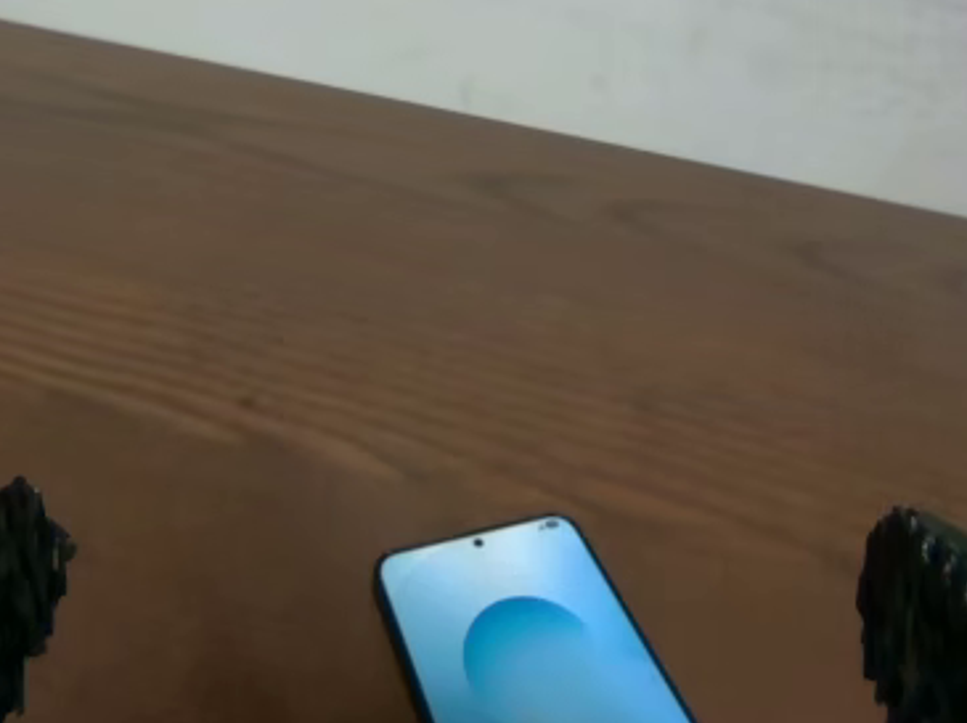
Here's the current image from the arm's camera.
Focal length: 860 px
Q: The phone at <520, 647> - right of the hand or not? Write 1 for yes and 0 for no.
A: 1
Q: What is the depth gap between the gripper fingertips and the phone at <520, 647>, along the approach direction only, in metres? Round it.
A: 0.11 m.
